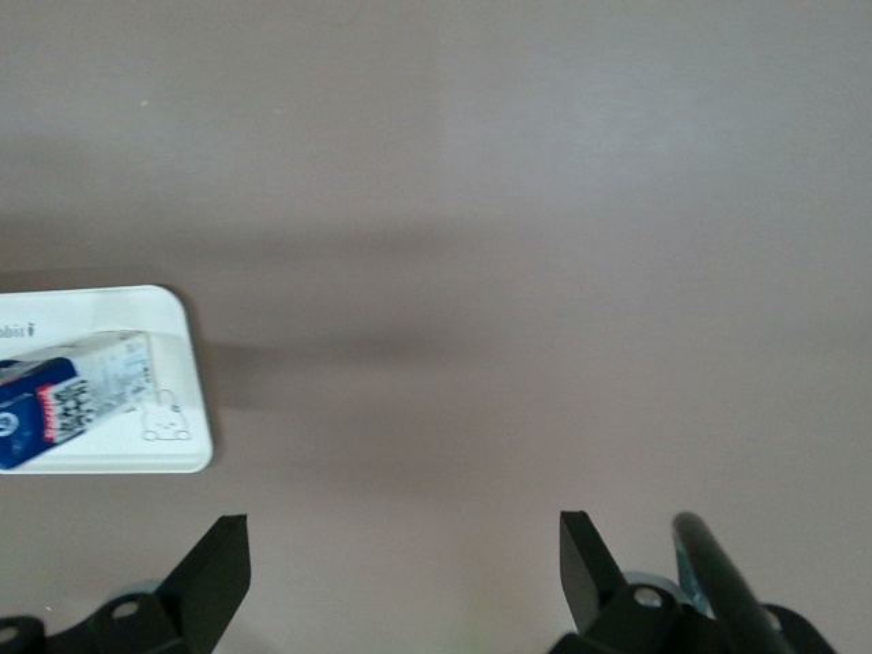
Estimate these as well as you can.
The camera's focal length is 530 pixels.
Along the tool axis, the dark blue milk carton at (61, 388) sits beyond the tool tip by 30 cm.
Taken left-right from the claw, the dark blue milk carton at (61, 388) is located 32 cm left.
